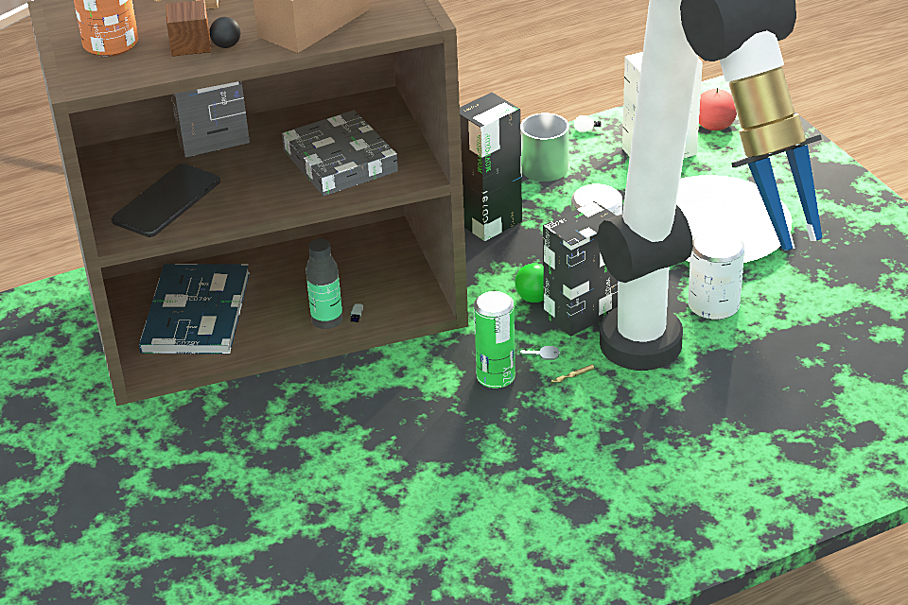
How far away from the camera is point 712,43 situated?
188.0 centimetres

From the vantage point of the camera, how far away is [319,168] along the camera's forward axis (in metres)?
2.272

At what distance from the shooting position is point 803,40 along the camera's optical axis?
4281 millimetres

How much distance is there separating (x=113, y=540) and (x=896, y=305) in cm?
113.7

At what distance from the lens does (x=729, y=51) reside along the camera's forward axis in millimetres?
1874

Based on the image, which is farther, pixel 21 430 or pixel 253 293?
pixel 253 293

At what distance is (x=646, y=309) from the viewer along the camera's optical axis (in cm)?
231.3

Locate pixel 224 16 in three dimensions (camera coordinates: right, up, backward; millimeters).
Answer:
(-293, 366, -2191)

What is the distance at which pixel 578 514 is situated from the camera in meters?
2.144

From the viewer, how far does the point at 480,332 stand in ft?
7.476

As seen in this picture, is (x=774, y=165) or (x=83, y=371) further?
(x=774, y=165)

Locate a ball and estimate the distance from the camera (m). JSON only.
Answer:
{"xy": [530, 283], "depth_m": 2.444}

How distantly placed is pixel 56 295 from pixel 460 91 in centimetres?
179.6

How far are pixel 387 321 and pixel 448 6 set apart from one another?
220.6cm

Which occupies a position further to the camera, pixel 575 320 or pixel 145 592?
pixel 575 320

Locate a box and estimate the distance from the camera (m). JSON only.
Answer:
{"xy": [491, 165], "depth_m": 2.528}

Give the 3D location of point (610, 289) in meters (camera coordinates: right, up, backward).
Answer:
(0.221, 0.018, -2.419)

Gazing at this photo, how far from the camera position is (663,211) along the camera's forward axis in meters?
2.205

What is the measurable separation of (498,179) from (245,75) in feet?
1.869
